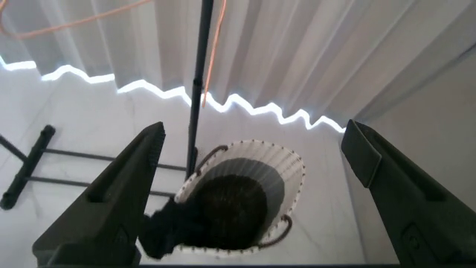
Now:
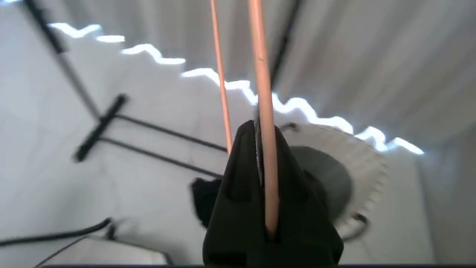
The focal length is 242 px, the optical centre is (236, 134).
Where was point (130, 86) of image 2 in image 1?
[57, 115]
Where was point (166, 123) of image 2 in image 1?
[103, 148]
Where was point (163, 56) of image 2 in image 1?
[89, 75]
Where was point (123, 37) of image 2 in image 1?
[36, 62]
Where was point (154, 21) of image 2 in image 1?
[70, 44]
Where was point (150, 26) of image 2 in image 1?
[67, 49]
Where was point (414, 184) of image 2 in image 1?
[340, 163]
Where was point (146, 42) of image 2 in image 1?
[66, 63]
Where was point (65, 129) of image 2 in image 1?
out of view
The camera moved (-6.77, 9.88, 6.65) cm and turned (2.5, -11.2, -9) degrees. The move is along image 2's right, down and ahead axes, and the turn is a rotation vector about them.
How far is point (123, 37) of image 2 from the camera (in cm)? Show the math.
Same point in image 1: (36, 62)
Lens distortion: small
Without the rotation = (36, 62) rotated by (-2.5, 11.2, 9) degrees = (118, 58)
Disparity in y = 58 − 37 = 21 px
Pixels from centre = 58 − 134 = -76 px
Depth = (focal length × move down − pixels from centre × move ahead) ÷ disparity = (242 × 9.88 − (-76) × 6.65) ÷ 21 = (2390.96 − (-505.4)) ÷ 21 = 2896.36 ÷ 21 = 137.9 cm
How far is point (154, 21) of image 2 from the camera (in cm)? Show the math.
Same point in image 1: (70, 44)
Lens distortion: small
Without the rotation = (70, 44) rotated by (-2.5, 11.2, 9) degrees = (147, 45)
Disparity in y = 45 − 21 = 24 px
Pixels from centre = 45 − 134 = -89 px
Depth = (focal length × move down − pixels from centre × move ahead) ÷ disparity = (242 × 9.88 − (-89) × 6.65) ÷ 24 = (2390.96 − (-591.85)) ÷ 24 = 2982.81 ÷ 24 = 124.3 cm
